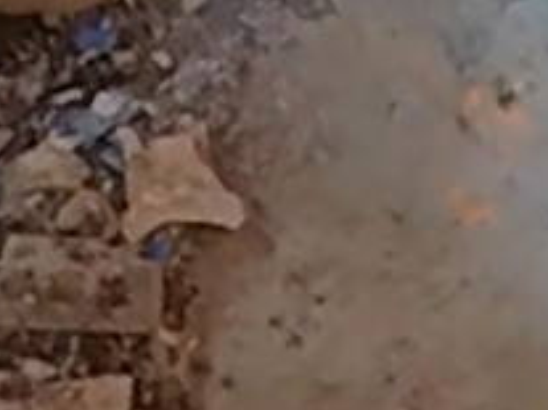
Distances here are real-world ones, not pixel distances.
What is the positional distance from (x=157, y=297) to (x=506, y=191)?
145 millimetres

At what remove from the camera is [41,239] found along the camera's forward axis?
1.940 ft

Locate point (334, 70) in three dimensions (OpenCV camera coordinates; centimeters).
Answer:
(2.5, -5.5, 63.0)

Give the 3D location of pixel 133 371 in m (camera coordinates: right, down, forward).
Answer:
(-0.053, 0.063, 0.584)

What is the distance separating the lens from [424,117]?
626mm

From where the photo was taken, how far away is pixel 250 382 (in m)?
0.591

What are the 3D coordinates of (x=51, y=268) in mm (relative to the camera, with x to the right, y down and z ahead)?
(-84, 24, 588)

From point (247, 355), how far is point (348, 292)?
0.048 m

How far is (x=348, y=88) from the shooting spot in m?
0.627

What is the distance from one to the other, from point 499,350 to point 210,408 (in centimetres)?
11.2

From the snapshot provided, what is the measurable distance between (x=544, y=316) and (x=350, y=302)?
74 millimetres

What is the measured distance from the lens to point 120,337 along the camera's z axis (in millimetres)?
587

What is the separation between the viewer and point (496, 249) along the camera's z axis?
61.2cm

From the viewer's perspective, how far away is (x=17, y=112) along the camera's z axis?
0.602 metres

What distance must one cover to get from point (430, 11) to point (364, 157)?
73mm

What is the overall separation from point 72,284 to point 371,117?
0.450ft

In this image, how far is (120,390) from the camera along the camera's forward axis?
1.907 feet

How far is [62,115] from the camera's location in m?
0.603
